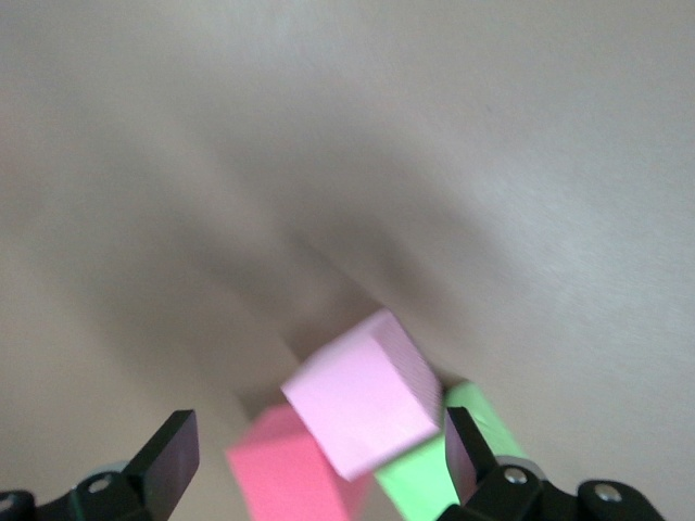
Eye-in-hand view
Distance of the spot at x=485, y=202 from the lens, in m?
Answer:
0.247 metres
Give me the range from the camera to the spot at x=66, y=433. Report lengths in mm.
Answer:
355 millimetres
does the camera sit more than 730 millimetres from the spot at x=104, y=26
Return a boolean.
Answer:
False
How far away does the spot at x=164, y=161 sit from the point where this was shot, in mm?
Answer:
302 millimetres
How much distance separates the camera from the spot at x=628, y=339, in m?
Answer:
0.234 metres
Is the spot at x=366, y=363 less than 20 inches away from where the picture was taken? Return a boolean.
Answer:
True
